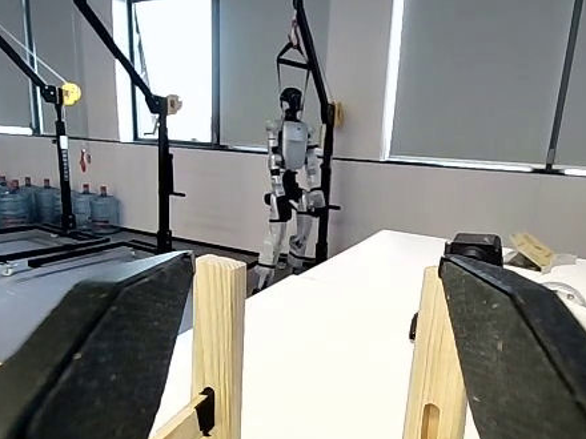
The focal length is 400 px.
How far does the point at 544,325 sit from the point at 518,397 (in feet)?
0.040

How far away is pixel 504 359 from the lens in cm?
6.6

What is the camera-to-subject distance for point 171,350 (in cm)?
9.0

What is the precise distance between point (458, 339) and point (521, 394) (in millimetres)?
24

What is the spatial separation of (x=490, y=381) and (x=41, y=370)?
7.1 cm

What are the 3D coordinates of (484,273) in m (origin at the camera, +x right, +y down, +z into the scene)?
(0.038, 0.011, 0.078)

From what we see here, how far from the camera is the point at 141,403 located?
0.075 metres

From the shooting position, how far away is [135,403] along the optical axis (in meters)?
0.073

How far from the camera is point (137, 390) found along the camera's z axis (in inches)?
2.92

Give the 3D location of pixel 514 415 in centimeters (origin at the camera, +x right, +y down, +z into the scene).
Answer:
(3.6, 3.2, 6.2)

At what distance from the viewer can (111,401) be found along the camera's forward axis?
0.215ft

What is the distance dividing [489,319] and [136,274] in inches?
2.59

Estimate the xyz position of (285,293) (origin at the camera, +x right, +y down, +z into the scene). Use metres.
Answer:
(-0.014, 0.152, 0.826)

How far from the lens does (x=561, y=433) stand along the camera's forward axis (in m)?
0.051

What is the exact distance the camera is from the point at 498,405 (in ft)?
0.220

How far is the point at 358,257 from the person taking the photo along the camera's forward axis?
109.2 cm
